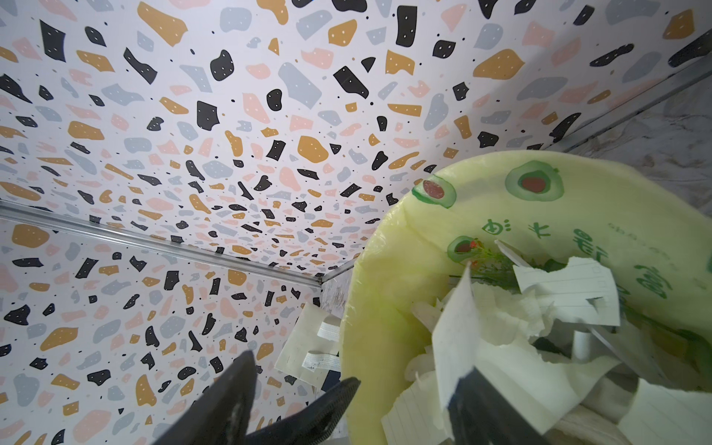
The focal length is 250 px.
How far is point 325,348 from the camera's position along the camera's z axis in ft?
1.528

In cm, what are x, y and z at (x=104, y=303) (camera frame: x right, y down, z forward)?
(-66.3, 20.7, 66.9)

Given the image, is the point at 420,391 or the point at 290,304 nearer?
the point at 420,391

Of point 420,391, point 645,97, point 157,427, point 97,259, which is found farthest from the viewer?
point 97,259

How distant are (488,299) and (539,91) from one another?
31.5 cm

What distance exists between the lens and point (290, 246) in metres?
0.813

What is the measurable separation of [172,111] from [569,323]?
0.589 meters

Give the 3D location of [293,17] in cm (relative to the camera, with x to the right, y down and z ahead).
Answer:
(-7.2, -23.7, 31.2)

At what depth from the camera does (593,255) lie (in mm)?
192

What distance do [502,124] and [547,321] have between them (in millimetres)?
332

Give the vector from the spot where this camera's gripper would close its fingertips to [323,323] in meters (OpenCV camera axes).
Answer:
(-0.051, 0.126, 0.367)

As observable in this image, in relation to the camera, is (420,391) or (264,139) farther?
(264,139)

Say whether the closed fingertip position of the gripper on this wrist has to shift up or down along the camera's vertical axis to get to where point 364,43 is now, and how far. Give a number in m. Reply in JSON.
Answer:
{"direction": "up", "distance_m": 0.271}

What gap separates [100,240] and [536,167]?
3.267ft

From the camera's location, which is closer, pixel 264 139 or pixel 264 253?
pixel 264 139

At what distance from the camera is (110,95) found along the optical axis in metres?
0.403

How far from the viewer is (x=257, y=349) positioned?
32.88 inches

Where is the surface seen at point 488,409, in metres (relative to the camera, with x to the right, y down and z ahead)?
(0.037, 0.047, 0.067)

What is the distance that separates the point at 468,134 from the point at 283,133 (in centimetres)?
33.4

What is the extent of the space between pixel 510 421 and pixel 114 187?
2.606ft

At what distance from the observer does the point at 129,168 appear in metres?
0.534

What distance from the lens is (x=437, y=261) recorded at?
312 millimetres

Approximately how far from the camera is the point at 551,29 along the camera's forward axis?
310mm

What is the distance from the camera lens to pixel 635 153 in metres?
0.343

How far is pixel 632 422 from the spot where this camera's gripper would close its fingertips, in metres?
0.181

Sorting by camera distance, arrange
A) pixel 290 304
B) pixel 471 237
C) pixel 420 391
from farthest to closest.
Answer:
1. pixel 290 304
2. pixel 471 237
3. pixel 420 391

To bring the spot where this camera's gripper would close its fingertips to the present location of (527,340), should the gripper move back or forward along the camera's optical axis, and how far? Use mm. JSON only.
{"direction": "forward", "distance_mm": 104}
